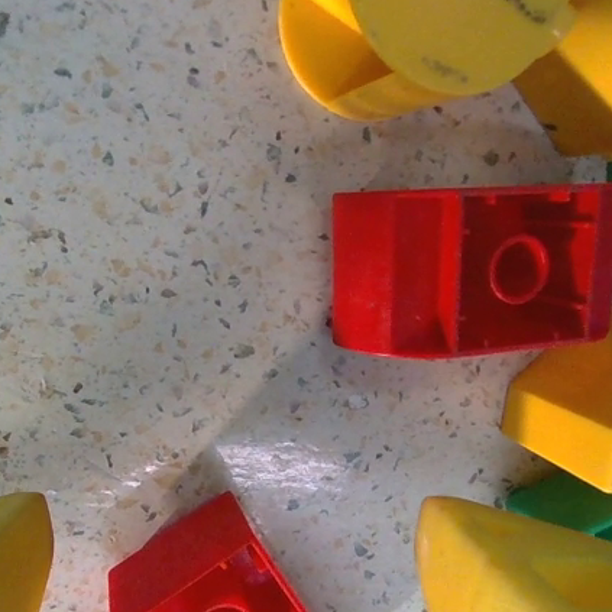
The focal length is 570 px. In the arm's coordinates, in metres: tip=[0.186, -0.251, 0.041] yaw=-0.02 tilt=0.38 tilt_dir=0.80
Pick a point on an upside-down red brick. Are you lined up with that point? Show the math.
Upside-down red brick: pixel (211, 596)
Spot straight below the gripper: (194, 448)
Gap right in the picture ≈ 0.000 m
Gap up in the picture ≈ -0.025 m
Picture right, in the arm's axes = (cos(yaw), sin(yaw)) = (cos(-0.02), sin(-0.02)) = (1.000, -0.020)
Picture up, in the arm's axes = (-sin(yaw), cos(yaw)) = (0.020, 1.000)
Move = gap right * picture right + gap up * picture up = 0.000 * (1.000, -0.020) + (-0.025) * (0.020, 1.000) = (-0.001, -0.025) m
Target = tip + move = (0.186, -0.251) + (-0.001, -0.025) = (0.185, -0.276) m
Length of the move = sqrt((-0.001)^2 + (-0.025)^2) = 0.025 m
Lined up (within 0.02 m)? 0.025 >= 0.02, so no
